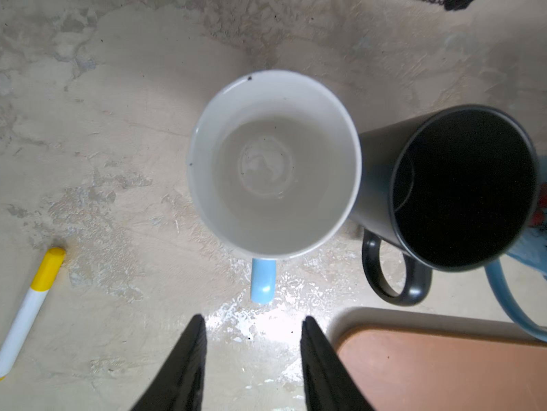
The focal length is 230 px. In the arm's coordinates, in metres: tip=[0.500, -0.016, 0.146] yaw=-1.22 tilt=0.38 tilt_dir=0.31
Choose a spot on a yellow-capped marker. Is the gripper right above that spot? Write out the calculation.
Yellow-capped marker: pixel (27, 312)
Going straight down, the gripper lands at: (258, 290)
Gap right in the picture ≈ -0.214 m
Gap up in the picture ≈ -0.058 m
Picture right, in the arm's axes = (cos(yaw), sin(yaw)) = (cos(-1.22), sin(-1.22)) = (0.344, -0.939)
Picture up, in the arm's axes = (-sin(yaw), cos(yaw)) = (0.939, 0.344)
Move = gap right × picture right + gap up × picture up = -0.214 × (0.344, -0.939) + (-0.058) × (0.939, 0.344) = (-0.128, 0.181) m
Goal = tip + move = (0.500, -0.016) + (-0.128, 0.181) = (0.372, 0.165) m
Distance to move = √((-0.128)² + 0.181²) = 0.222 m
Lined up (within 0.02 m)? 0.222 ≥ 0.02, so no
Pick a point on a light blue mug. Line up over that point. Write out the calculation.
Light blue mug: pixel (274, 163)
Going straight down, the gripper lands at: (258, 290)
Gap right in the picture ≈ 0.016 m
Gap up in the picture ≈ 0.070 m
Picture right, in the arm's axes = (cos(yaw), sin(yaw)) = (cos(-1.22), sin(-1.22)) = (0.344, -0.939)
Picture up, in the arm's axes = (-sin(yaw), cos(yaw)) = (0.939, 0.344)
Move = gap right × picture right + gap up × picture up = 0.016 × (0.344, -0.939) + 0.070 × (0.939, 0.344) = (0.071, 0.009) m
Goal = tip + move = (0.500, -0.016) + (0.071, 0.009) = (0.571, -0.007) m
Distance to move = √(0.071² + 0.009²) = 0.072 m
Already lined up (within 0.02 m)? 0.072 ≥ 0.02, so no
